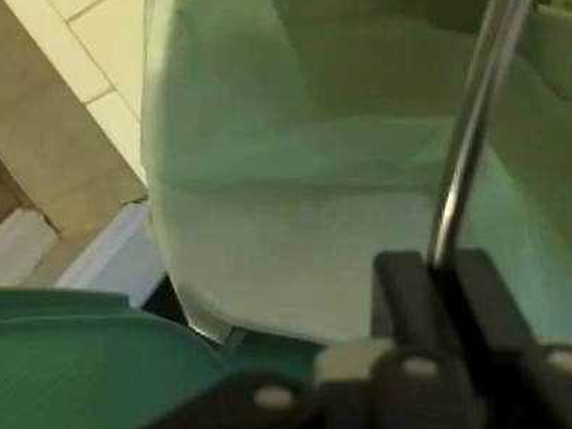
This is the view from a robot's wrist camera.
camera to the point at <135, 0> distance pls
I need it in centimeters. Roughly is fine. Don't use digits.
sixty-four centimetres

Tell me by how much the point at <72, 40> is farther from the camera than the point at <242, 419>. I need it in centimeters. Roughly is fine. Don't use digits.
fifty-seven centimetres

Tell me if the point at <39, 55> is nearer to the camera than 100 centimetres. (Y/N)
N

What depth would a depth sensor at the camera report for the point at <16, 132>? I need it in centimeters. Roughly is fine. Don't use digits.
two hundred thirty-four centimetres

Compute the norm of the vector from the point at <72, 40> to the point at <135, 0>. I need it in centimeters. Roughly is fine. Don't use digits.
seven centimetres

